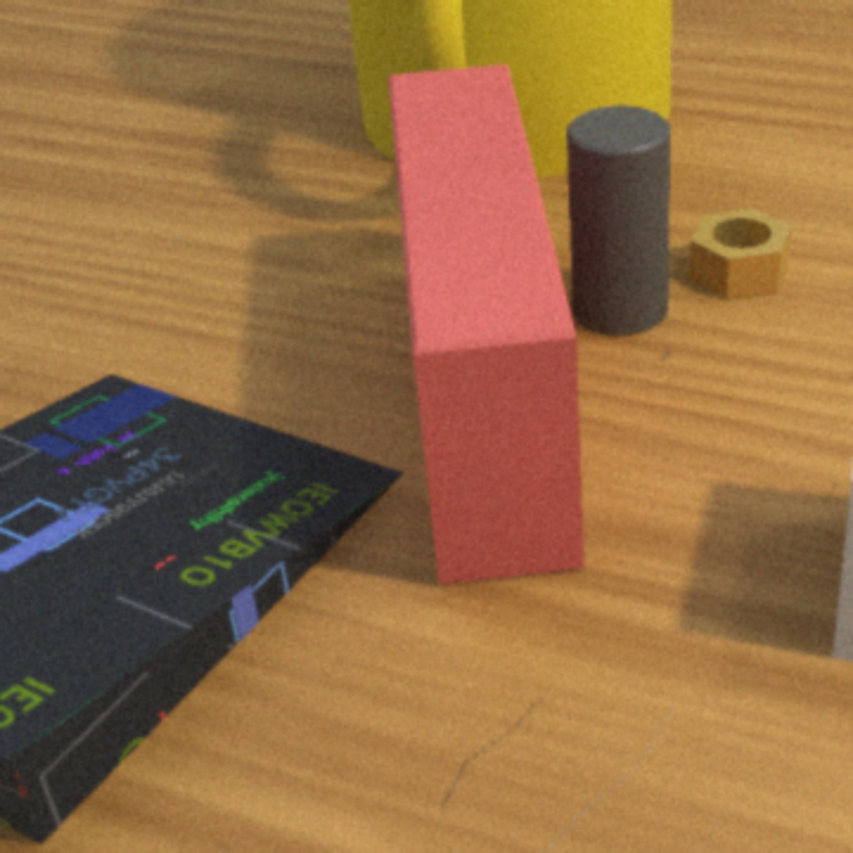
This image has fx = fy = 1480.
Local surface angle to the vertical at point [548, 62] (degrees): 0 deg
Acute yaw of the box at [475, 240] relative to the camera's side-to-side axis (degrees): 87 deg
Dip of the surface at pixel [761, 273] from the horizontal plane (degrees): 90 deg
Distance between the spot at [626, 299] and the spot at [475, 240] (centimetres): 6.3 cm
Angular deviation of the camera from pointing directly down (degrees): 53 deg
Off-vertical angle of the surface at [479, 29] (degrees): 0 deg
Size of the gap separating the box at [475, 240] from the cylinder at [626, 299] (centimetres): 0.9 cm
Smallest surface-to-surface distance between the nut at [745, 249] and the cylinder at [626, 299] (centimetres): 0.9 cm
